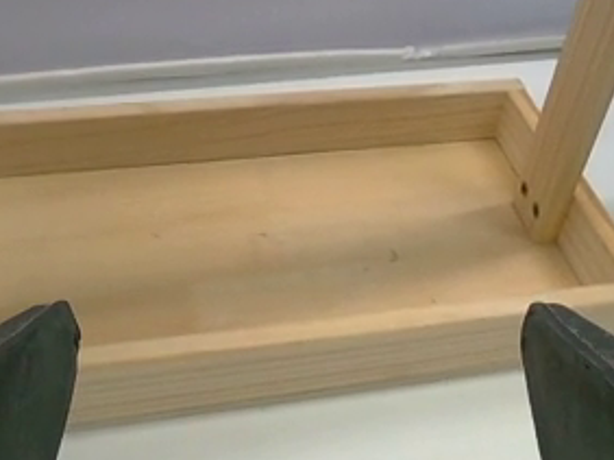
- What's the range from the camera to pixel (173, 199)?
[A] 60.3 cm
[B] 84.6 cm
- A
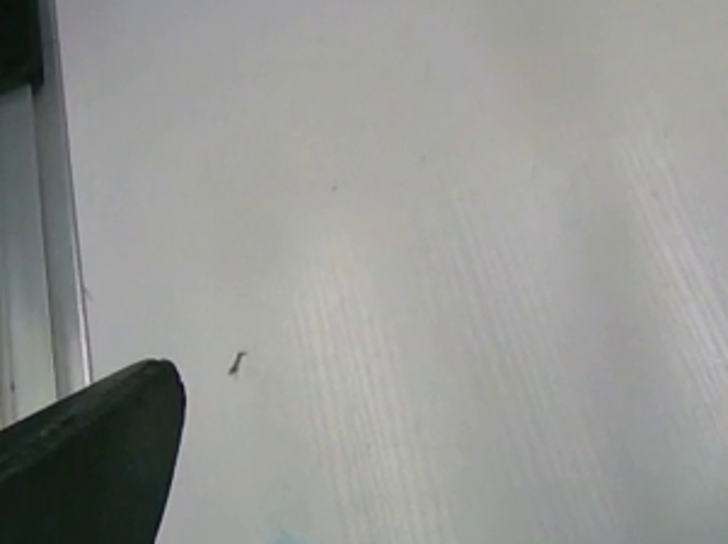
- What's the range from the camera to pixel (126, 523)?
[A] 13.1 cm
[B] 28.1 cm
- A
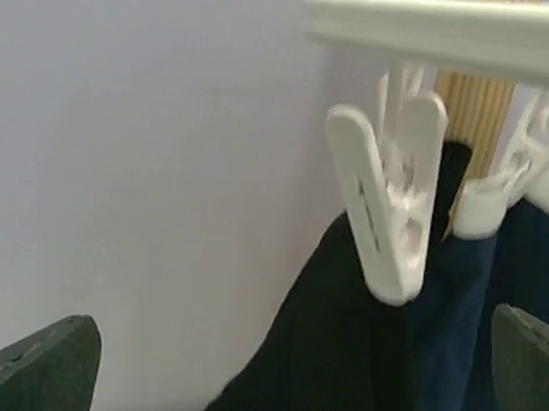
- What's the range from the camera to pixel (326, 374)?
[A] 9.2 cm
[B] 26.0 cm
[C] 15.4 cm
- B
